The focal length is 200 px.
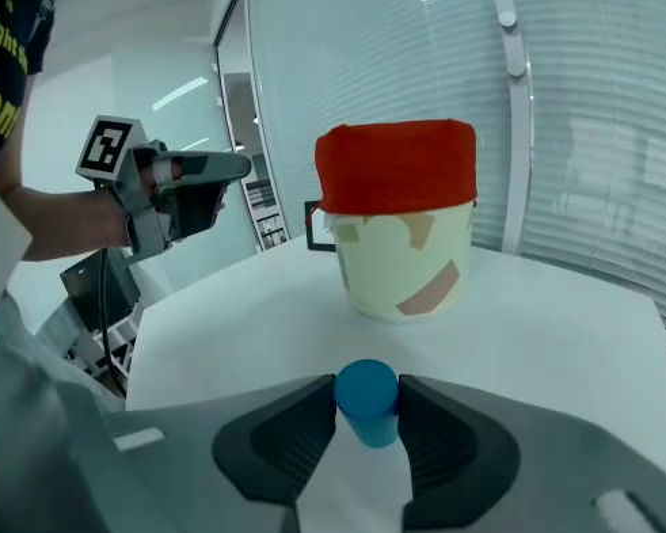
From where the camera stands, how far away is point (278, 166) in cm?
99.1

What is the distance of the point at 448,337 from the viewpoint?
0.598 ft

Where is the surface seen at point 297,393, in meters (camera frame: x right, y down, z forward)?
(-0.018, 0.057, 0.084)

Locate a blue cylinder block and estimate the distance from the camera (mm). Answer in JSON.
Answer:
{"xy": [366, 389], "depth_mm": 93}

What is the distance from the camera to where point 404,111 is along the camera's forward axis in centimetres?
38.9

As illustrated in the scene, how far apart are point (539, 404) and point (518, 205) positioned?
33.6 cm

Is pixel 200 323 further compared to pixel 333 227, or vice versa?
pixel 200 323

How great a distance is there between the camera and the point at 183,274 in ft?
5.30

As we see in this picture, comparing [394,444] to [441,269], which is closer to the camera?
[394,444]

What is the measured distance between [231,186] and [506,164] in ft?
6.49

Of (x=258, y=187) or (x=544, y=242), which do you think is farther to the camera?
(x=258, y=187)

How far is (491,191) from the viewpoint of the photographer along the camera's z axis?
1.033 ft

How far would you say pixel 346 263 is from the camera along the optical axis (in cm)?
23.4

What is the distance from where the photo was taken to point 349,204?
18.5cm

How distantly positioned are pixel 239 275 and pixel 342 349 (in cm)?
33.0

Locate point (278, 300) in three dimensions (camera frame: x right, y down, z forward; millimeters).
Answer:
(-87, 53, 322)

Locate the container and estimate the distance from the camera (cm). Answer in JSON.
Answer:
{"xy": [404, 267], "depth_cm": 18.8}

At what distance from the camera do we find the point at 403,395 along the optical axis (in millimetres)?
89

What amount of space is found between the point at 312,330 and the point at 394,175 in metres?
0.19
